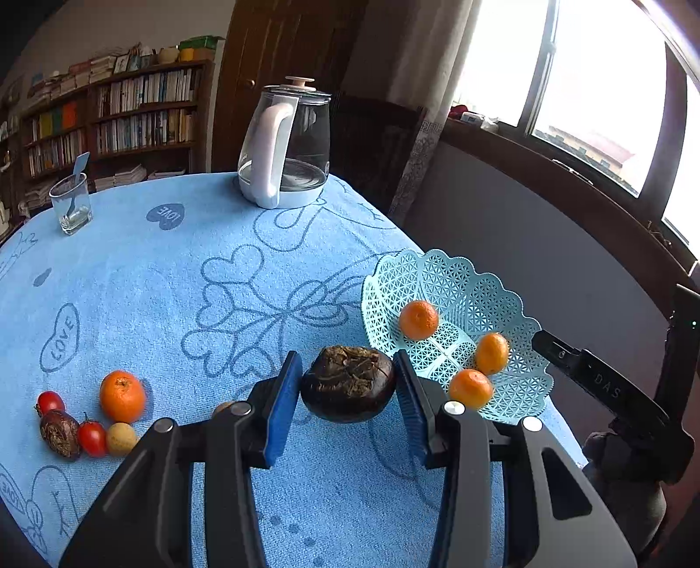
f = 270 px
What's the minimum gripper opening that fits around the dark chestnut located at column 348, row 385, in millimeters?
38 millimeters
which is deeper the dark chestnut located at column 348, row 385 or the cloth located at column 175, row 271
The cloth
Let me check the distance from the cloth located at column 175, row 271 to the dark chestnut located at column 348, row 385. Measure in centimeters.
24.6 centimeters
